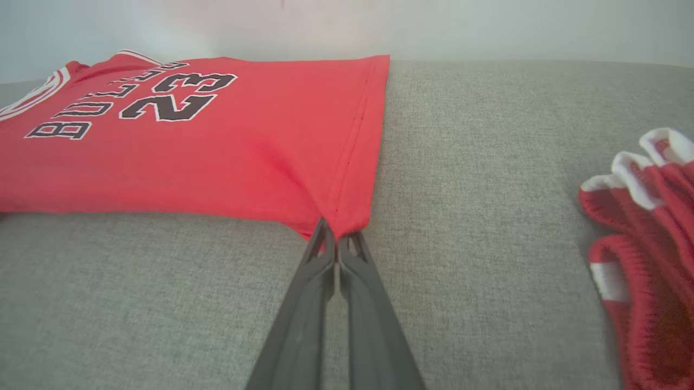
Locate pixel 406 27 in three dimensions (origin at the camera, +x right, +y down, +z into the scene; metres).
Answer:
(0.077, -0.238, 0.333)

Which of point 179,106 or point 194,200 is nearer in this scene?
point 194,200

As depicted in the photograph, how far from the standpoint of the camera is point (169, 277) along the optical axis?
0.143 m

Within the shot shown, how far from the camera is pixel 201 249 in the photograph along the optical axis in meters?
0.149

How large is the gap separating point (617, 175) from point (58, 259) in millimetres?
307

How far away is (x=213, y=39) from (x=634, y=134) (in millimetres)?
484

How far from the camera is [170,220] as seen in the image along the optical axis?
0.162 metres

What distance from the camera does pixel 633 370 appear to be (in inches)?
3.70

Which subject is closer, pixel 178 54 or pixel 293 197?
pixel 293 197

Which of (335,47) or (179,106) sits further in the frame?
(335,47)

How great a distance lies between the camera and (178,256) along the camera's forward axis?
148mm

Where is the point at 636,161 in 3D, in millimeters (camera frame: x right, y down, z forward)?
(126, -23, 109)

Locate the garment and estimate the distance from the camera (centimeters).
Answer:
(217, 141), 17.5 centimeters

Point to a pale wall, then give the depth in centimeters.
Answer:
(347, 27), 34.3 centimeters

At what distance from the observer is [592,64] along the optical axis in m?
0.216

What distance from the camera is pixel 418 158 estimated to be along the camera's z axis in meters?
0.168

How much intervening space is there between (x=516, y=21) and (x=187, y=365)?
0.451 m

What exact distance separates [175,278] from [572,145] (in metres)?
0.250

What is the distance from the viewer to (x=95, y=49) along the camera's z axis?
0.409m
